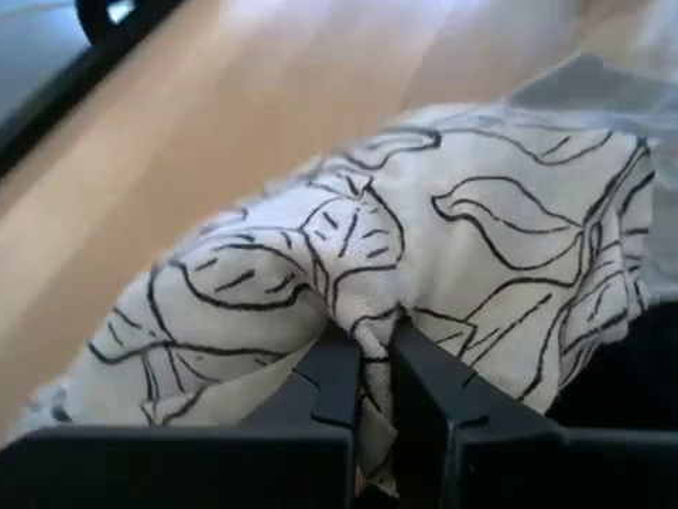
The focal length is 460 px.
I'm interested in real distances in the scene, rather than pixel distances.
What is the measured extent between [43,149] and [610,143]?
37.5cm

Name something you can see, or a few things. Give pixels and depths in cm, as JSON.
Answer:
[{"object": "patterned garment", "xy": [369, 328], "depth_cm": 9.4}]

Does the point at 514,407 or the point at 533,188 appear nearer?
the point at 514,407

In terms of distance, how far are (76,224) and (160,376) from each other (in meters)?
0.231

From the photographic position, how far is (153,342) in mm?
113

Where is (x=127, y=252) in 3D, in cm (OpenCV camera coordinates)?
(-13.2, -0.1, 27.8)

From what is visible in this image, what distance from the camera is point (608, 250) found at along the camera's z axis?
0.446 ft

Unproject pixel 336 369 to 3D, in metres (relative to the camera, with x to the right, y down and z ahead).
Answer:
(0.000, 0.019, 0.075)

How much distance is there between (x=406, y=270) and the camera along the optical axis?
11.3 cm

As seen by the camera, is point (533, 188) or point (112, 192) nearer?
point (533, 188)

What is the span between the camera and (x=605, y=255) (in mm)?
135

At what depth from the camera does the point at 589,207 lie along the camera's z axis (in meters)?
0.141

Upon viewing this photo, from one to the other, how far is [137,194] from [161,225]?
3.8 centimetres

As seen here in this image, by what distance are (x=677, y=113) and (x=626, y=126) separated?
3.6 cm

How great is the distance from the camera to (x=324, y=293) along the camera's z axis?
103 mm

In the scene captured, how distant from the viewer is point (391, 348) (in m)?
0.087

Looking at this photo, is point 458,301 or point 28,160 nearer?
point 458,301

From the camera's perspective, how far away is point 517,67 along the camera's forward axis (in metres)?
0.327
